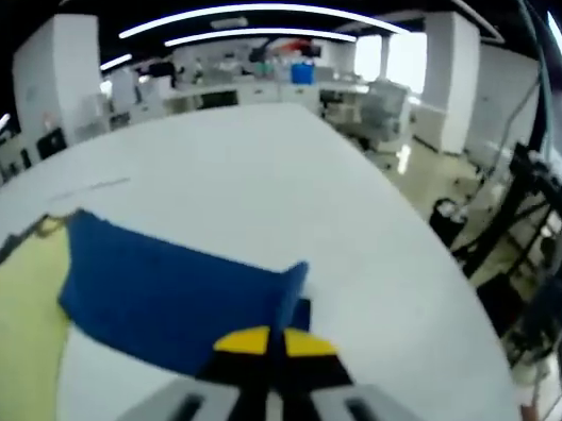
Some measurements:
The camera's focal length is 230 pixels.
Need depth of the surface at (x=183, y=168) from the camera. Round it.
0.4 metres or so.

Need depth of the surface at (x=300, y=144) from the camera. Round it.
0.5 metres or so.

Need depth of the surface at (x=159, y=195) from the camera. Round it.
0.3 metres or so.

